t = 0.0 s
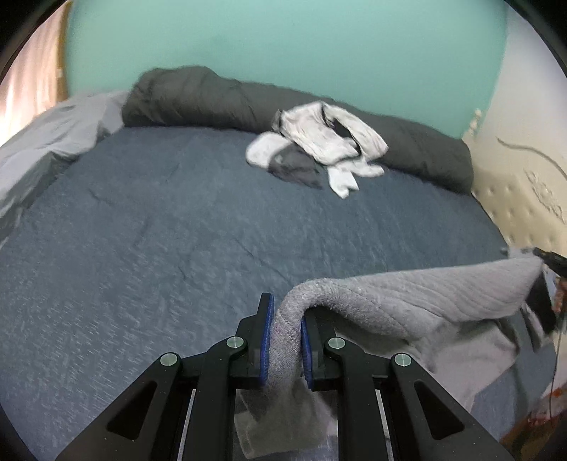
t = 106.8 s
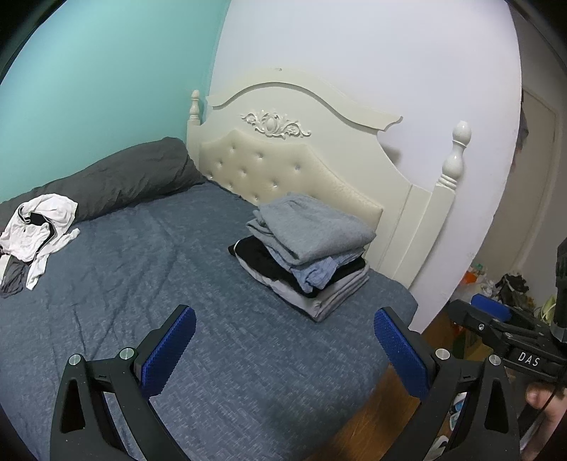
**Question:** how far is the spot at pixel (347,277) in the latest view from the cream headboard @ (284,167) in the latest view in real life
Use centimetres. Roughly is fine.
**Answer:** 51 cm

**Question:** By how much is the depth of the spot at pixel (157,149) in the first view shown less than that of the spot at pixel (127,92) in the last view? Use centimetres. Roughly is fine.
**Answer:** 19 cm

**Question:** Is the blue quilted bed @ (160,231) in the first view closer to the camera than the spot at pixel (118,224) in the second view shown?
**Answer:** yes

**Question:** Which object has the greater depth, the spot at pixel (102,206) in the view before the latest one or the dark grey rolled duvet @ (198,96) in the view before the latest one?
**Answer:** the dark grey rolled duvet @ (198,96) in the view before the latest one

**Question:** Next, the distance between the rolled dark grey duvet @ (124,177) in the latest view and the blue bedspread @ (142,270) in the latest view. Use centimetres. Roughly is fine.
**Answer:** 55 cm

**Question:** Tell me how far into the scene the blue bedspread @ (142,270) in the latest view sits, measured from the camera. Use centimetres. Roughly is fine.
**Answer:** 59 cm

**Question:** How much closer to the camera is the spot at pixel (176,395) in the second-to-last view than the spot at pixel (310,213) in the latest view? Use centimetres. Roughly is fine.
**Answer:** 48 cm

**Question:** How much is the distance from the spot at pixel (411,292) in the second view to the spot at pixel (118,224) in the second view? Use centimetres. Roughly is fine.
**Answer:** 128 cm

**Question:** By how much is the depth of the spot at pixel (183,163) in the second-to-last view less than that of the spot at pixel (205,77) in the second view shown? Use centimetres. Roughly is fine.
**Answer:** 53 cm

